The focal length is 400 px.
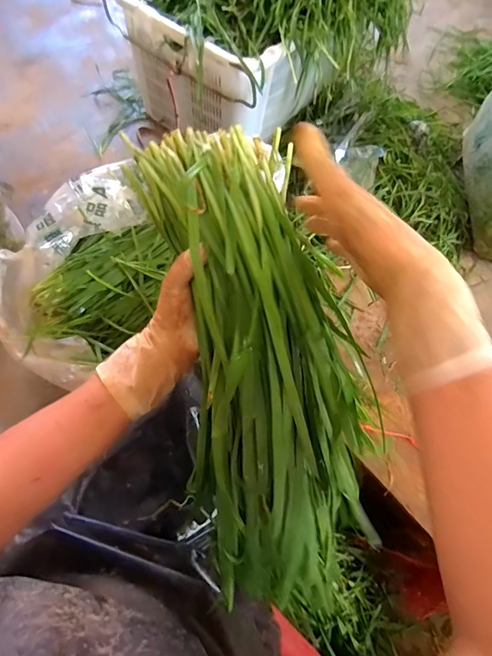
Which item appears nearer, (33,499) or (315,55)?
(33,499)

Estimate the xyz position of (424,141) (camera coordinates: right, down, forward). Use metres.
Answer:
(0.545, -0.568, 1.211)

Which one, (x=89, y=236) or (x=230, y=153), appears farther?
(x=89, y=236)

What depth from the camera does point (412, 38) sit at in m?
1.59

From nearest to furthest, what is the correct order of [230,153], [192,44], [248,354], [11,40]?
1. [248,354]
2. [230,153]
3. [192,44]
4. [11,40]

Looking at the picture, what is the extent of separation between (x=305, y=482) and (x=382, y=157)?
106.8 cm

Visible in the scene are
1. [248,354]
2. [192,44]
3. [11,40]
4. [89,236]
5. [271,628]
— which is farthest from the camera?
[11,40]

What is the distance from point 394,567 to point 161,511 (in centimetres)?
51.0

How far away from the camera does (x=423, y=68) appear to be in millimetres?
1540

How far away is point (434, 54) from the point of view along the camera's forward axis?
1591 mm

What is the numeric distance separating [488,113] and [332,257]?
24.69 inches

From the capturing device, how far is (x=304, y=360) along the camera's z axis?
338mm

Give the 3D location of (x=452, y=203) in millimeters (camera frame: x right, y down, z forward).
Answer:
(605, -363, 1164)

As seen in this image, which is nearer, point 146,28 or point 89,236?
point 89,236

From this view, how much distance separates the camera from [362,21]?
102.1cm

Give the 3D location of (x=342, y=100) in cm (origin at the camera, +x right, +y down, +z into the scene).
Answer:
(28.6, -67.4, 117.9)

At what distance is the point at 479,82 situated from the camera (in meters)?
1.50

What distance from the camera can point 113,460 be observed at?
1.617ft

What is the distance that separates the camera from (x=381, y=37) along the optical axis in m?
1.09

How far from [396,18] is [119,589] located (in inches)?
53.07

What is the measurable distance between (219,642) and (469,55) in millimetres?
2083

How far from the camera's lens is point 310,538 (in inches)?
13.93

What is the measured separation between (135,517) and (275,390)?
0.28 m
